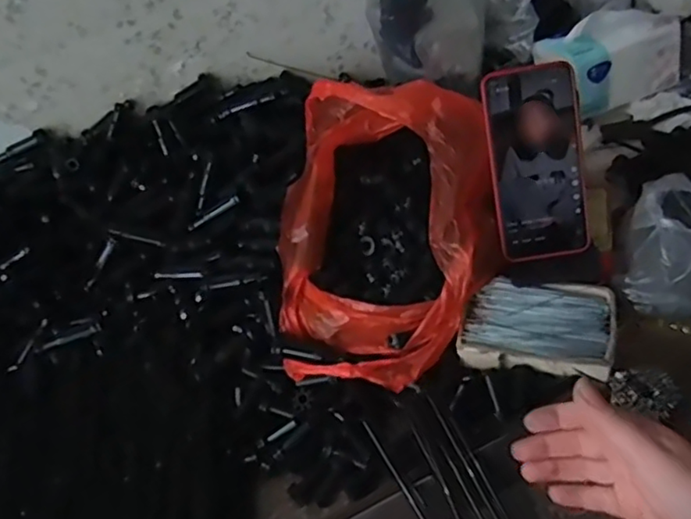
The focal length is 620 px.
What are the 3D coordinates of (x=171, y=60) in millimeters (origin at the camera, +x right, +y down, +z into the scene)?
(-205, -235, 744)

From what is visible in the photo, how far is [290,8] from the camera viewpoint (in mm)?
752

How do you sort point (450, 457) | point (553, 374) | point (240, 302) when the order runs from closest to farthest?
point (450, 457) < point (553, 374) < point (240, 302)

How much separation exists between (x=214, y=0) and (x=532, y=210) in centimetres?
44.3

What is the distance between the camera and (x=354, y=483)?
0.494 meters

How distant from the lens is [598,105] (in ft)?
2.299

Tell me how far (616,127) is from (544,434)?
446 mm

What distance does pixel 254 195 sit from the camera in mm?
637

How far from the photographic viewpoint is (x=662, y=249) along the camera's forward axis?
0.511 meters

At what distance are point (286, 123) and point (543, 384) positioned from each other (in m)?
0.398

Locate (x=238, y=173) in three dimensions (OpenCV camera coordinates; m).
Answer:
(-0.110, -0.090, 0.651)

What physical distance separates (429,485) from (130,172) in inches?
18.57

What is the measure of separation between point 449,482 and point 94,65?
0.590 m

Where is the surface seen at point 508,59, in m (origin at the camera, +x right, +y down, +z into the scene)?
(0.203, -0.249, 0.758)

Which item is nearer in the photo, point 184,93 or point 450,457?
point 450,457

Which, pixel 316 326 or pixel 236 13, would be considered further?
pixel 236 13

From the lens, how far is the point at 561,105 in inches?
20.17

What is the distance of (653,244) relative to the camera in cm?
51.8

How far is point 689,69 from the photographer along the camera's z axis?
0.716 metres

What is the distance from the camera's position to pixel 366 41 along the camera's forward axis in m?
0.811

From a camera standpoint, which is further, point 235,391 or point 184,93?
point 184,93

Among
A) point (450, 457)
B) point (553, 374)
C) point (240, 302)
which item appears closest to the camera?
point (450, 457)

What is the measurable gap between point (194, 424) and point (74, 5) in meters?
0.465
